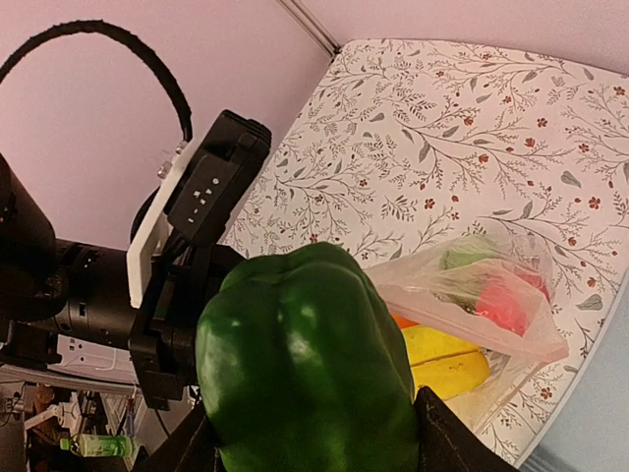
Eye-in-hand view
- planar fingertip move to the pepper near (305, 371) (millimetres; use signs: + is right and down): [-4, -27]
